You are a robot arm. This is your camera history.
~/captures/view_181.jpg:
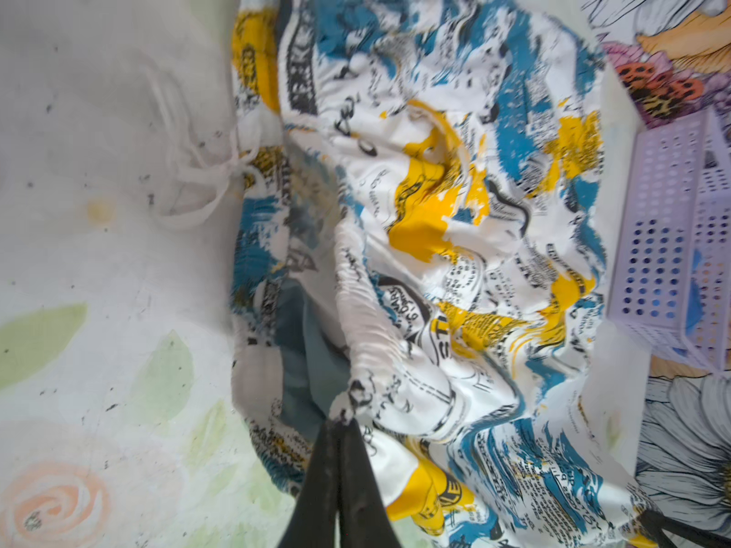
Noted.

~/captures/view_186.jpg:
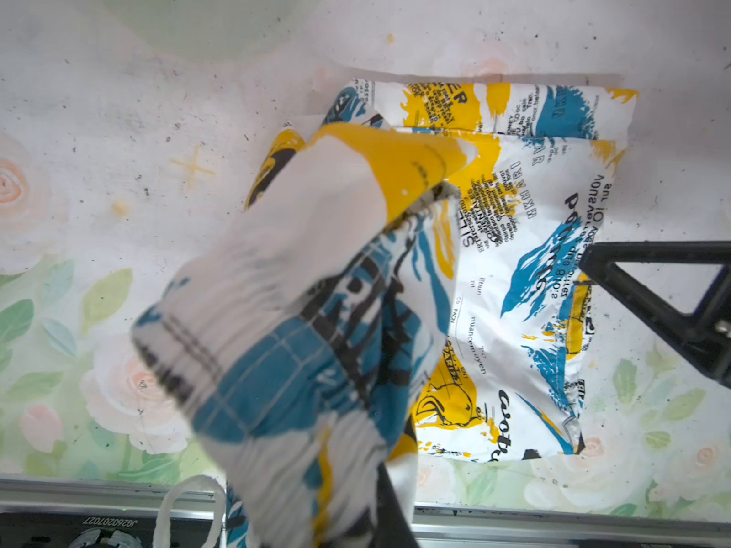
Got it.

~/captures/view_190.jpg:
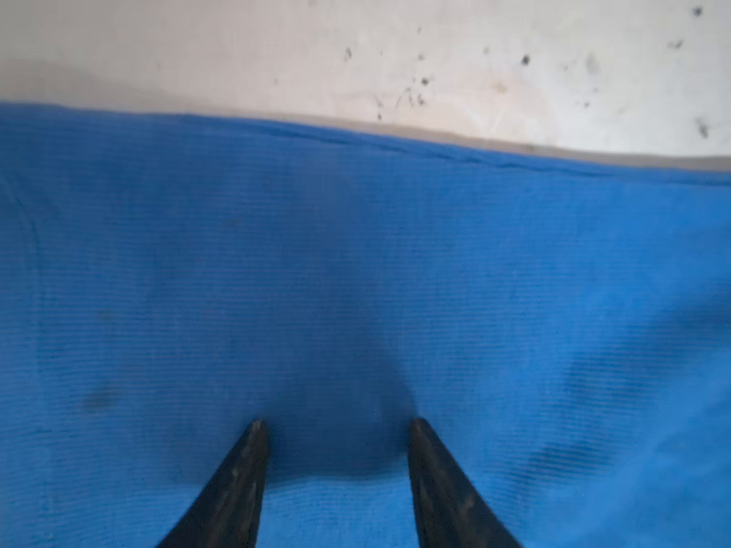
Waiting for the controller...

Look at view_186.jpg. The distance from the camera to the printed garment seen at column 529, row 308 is 29.8 cm.
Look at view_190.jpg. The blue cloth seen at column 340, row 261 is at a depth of 9.1 cm.
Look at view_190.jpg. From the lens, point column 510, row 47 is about 8.9 cm away.
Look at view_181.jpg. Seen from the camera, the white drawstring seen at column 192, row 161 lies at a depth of 16.8 cm.
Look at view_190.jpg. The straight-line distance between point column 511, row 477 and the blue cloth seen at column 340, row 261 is 8.3 cm.
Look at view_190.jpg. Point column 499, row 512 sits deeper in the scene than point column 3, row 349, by 2.4 cm.
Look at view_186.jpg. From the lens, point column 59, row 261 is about 22.1 cm away.
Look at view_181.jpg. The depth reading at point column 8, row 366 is 12.8 cm.
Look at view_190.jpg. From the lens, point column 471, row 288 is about 9.6 cm away.
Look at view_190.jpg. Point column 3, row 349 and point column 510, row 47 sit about 16.5 cm from each other.
